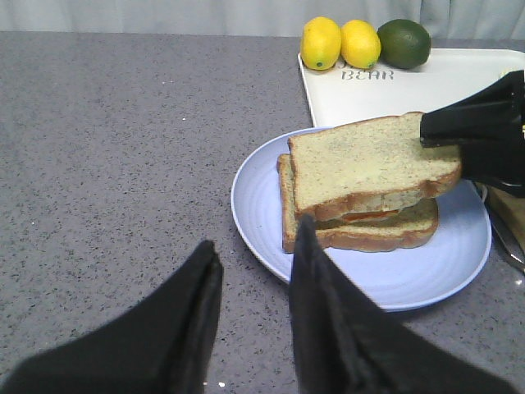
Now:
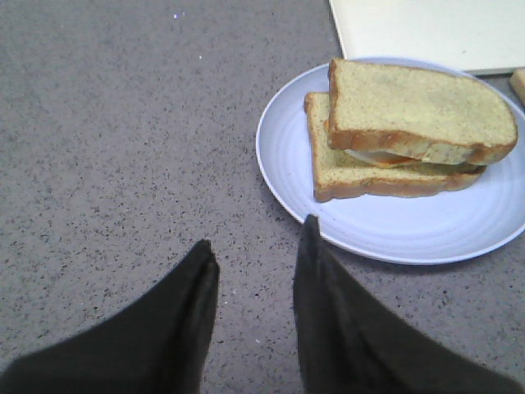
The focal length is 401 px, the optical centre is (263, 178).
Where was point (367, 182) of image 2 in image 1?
[331, 235]
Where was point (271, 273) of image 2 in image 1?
[239, 319]
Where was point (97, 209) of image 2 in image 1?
[71, 252]
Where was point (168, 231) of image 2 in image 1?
[140, 275]
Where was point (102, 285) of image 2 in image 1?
[69, 325]
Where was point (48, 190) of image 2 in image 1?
[25, 232]
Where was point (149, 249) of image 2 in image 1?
[120, 293]
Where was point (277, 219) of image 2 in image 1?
[247, 268]
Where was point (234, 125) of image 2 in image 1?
[211, 180]
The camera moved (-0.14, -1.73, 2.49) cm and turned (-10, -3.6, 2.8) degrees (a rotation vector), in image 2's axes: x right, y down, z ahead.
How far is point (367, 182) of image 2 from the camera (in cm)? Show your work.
Match in image 1: (331, 235)
Lens distortion: small
Corrected for the turn = (331, 235) rotated by (10, 3.6, -2.8) degrees = (358, 161)
Parallax in y = 161 - 182 = -21 px
Pixels from centre = 161 - 178 = -17 px
Depth = (focal length * move down - pixels from centre * move ahead) / parallax = (401 * (-1.73) - (-17) * 2.49) / (-21) = (-693.73 - (-42.33)) / (-21) = -651.4 / (-21) = 31.0 cm
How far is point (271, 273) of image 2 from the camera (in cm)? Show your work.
Match in image 1: (239, 319)
Lens distortion: small
Corrected for the turn = (239, 319) rotated by (10, 3.6, -2.8) degrees = (270, 244)
Parallax in y = 244 - 273 = -29 px
Pixels from centre = 244 - 178 = 66 px
Depth = (focal length * move down - pixels from centre * move ahead) / parallax = (401 * (-1.73) - 66 * 2.49) / (-29) = (-693.73 - 164.34) / (-29) = -858.07 / (-29) = 29.6 cm
